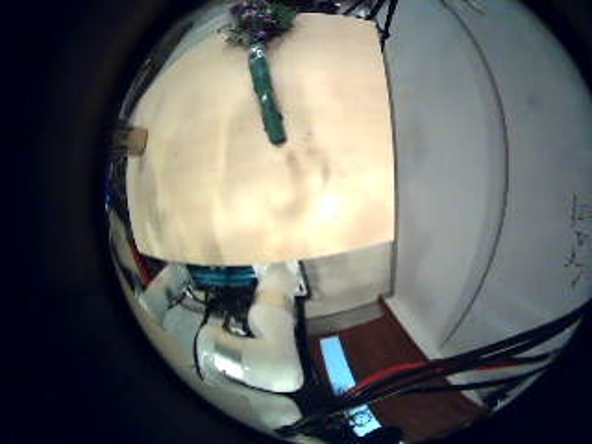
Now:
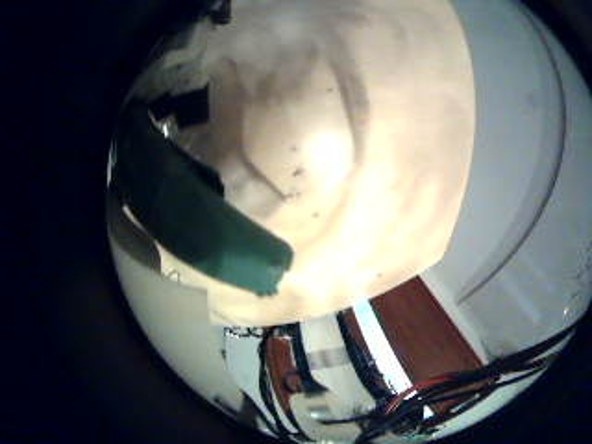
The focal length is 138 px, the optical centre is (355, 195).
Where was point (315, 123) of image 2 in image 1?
[317, 124]
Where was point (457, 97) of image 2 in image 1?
[375, 124]
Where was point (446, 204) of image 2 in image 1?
[376, 177]
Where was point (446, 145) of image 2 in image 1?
[368, 143]
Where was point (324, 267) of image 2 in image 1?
[302, 187]
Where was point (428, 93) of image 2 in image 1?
[357, 122]
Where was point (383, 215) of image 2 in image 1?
[335, 165]
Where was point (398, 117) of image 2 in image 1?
[344, 128]
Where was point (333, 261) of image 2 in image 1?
[307, 185]
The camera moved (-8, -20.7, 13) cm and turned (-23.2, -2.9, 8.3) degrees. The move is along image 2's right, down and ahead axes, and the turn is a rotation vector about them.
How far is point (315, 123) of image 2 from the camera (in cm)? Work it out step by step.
In image 1: (317, 124)
Lens distortion: too large to triangulate
Estimated depth ~ 8.5 cm
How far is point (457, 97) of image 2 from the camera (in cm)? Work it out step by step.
In image 1: (375, 124)
Lens distortion: too large to triangulate
Estimated depth ~ 10.7 cm
